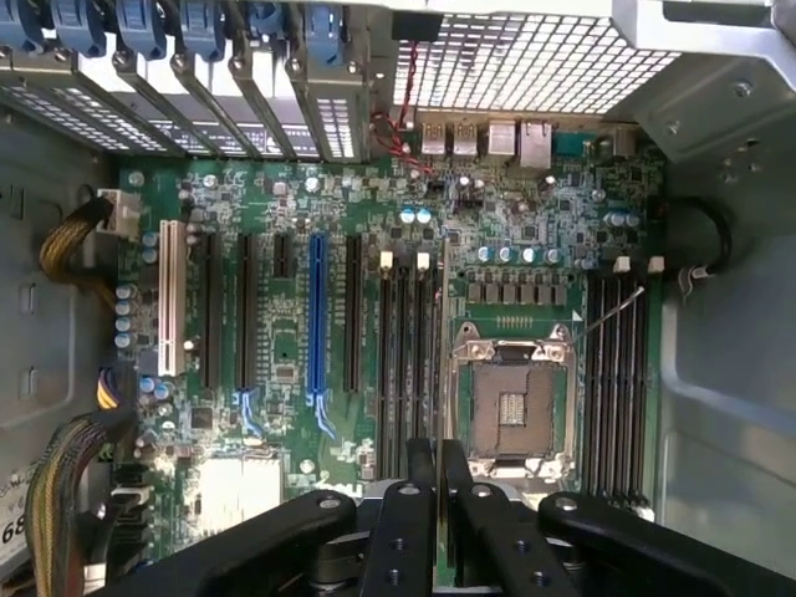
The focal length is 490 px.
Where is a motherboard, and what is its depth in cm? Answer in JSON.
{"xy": [319, 316], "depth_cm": 27.7}
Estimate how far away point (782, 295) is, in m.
0.211
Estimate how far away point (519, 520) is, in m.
0.094
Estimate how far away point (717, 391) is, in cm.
25.2
